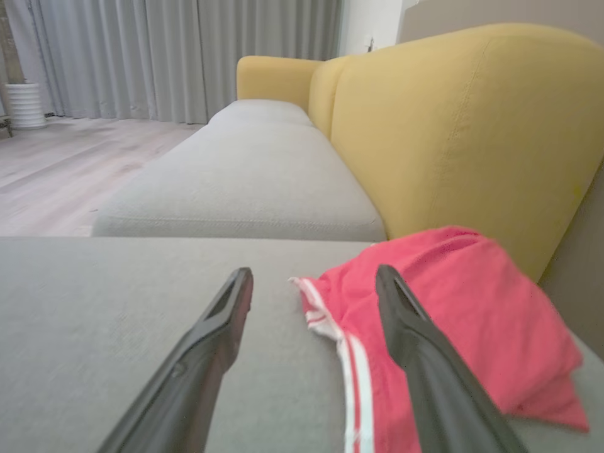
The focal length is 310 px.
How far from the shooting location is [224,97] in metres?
3.435

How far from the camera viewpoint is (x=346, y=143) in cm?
115.8

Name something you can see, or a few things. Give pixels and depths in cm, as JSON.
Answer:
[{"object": "yellow backrest", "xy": [460, 126], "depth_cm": 48.1}, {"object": "garment", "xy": [474, 302], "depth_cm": 22.0}]

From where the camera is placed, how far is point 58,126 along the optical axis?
2901 mm

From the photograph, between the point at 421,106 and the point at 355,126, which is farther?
the point at 355,126

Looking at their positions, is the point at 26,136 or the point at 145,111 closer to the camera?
the point at 26,136

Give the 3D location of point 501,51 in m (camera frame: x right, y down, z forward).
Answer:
(0.287, -0.251, 0.448)

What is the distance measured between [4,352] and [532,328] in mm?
384

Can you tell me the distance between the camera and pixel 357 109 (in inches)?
41.03

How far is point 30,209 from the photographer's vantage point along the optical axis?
4.301ft

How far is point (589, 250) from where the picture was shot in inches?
20.70

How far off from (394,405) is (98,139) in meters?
2.995

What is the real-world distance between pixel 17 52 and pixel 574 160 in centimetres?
388.0

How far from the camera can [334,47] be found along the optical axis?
10.924 feet

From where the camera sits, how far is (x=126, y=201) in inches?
23.10

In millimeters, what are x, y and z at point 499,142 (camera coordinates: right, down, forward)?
(305, -130, 477)

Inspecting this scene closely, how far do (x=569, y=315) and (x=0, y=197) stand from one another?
2.086 meters

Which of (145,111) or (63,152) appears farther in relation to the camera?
(145,111)
